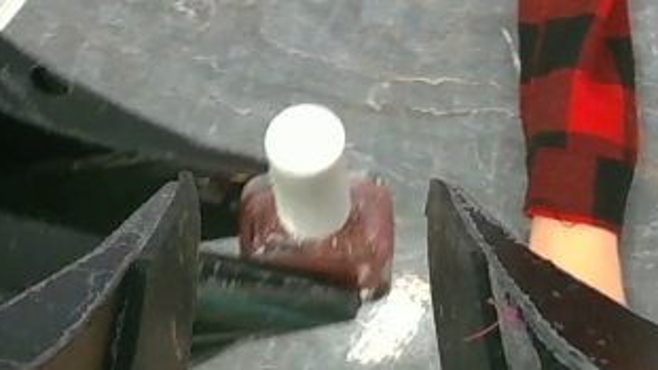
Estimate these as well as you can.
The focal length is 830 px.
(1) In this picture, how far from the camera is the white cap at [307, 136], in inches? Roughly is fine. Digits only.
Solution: 6
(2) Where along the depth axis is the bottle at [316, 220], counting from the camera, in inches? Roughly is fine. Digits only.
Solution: 7
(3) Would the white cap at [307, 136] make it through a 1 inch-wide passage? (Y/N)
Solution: Y.
